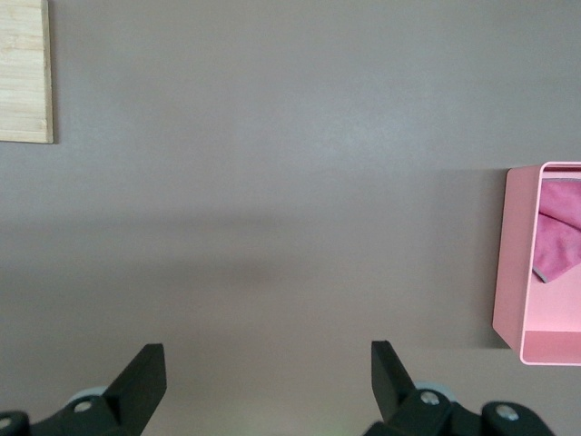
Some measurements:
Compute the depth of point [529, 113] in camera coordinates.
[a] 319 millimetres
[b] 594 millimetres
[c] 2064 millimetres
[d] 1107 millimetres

[b]

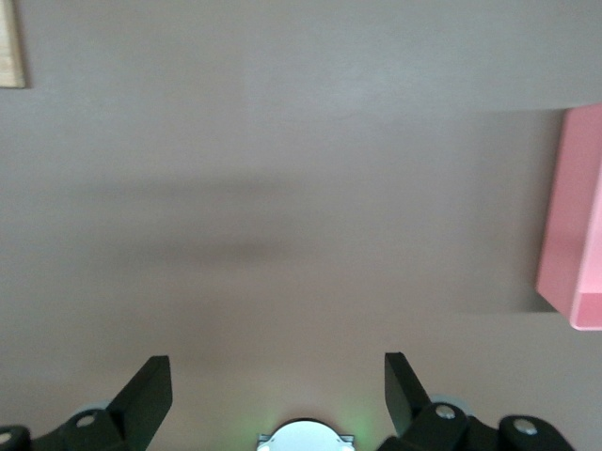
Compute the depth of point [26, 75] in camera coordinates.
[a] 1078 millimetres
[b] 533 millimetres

[b]

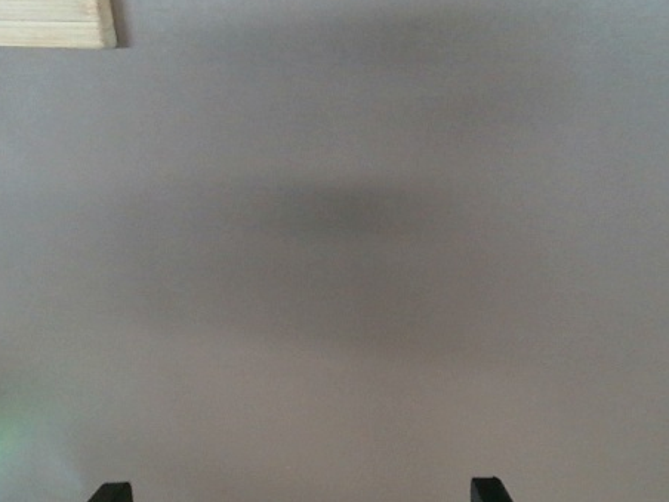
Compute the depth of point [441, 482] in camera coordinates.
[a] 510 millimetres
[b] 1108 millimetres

[a]

